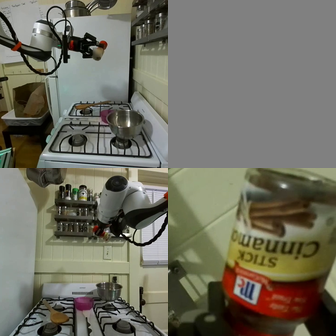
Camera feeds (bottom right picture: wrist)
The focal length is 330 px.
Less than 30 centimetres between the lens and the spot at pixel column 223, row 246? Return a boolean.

False

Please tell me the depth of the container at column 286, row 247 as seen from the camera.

~13.0 centimetres.

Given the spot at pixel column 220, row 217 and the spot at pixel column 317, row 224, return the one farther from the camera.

The spot at pixel column 220, row 217.

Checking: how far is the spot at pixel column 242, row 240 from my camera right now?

~13.7 centimetres.

